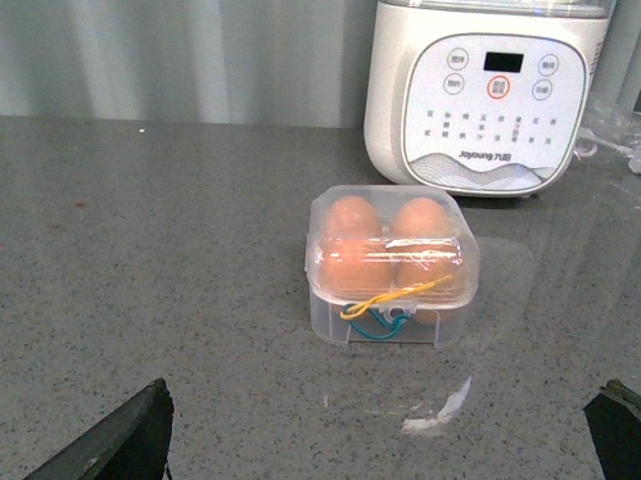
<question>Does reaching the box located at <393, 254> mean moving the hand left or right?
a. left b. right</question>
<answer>b.</answer>
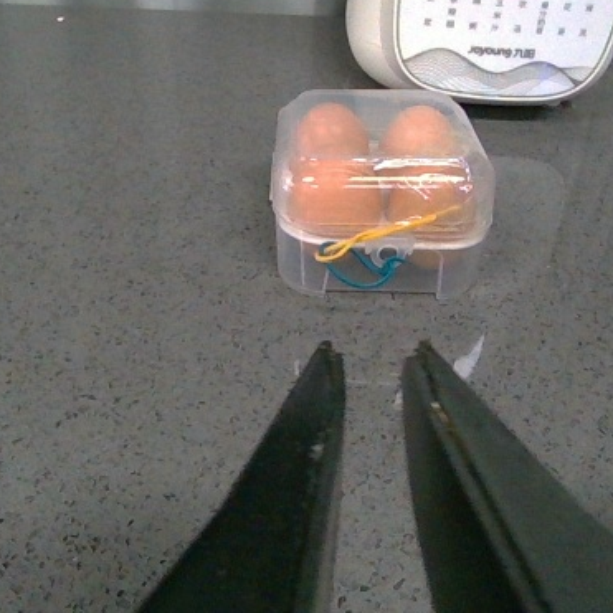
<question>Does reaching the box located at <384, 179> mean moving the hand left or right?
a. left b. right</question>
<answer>b.</answer>
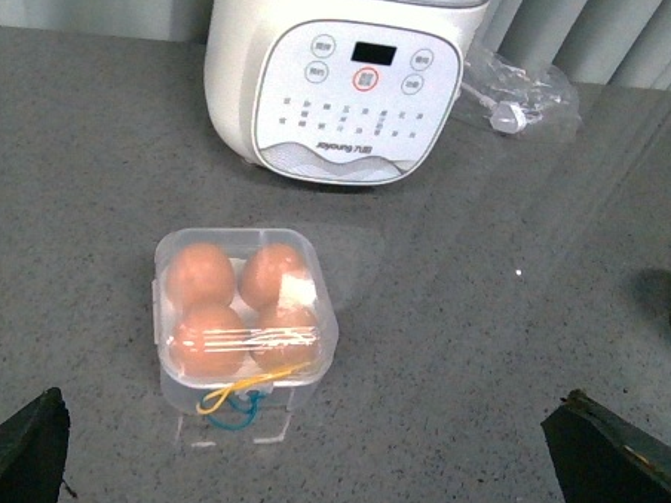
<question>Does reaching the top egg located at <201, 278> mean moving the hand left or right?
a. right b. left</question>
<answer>b.</answer>
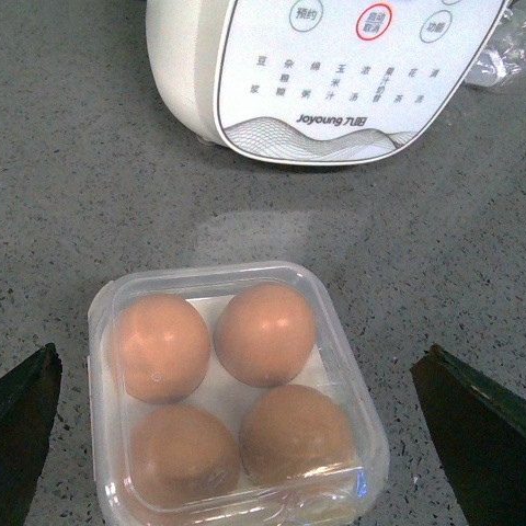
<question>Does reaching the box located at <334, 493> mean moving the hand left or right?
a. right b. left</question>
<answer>a.</answer>
